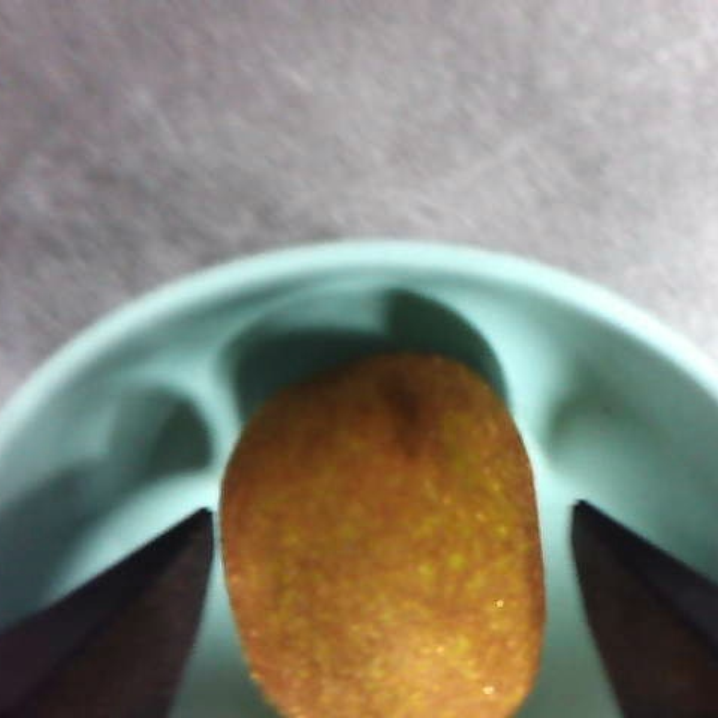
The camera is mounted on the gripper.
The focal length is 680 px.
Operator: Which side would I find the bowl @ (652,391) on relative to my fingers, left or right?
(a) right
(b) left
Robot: a
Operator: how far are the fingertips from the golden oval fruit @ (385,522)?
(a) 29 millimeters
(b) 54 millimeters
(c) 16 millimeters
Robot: a
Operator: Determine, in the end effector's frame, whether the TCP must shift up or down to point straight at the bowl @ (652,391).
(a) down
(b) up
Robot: b
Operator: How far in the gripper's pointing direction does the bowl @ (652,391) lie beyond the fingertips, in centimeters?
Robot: 1.1 centimeters
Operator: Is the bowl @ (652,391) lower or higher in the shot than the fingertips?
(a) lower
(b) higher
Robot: b
